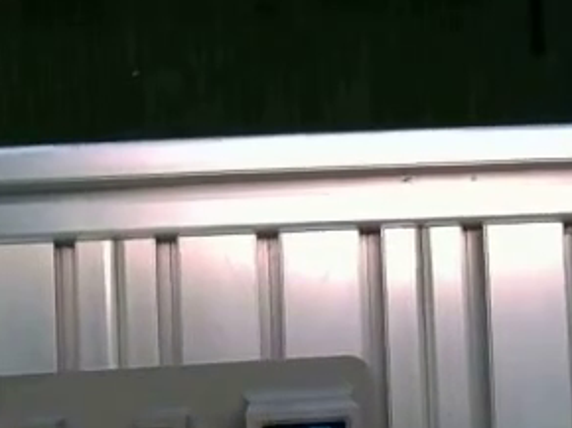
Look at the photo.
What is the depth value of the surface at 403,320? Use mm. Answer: 301mm
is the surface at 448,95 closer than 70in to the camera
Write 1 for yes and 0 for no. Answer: 1
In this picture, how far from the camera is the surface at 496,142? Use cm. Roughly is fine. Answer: 31cm
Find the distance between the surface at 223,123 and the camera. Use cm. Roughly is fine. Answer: 109cm
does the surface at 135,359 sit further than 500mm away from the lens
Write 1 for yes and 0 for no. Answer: 0
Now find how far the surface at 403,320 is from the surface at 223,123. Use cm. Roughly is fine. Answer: 82cm
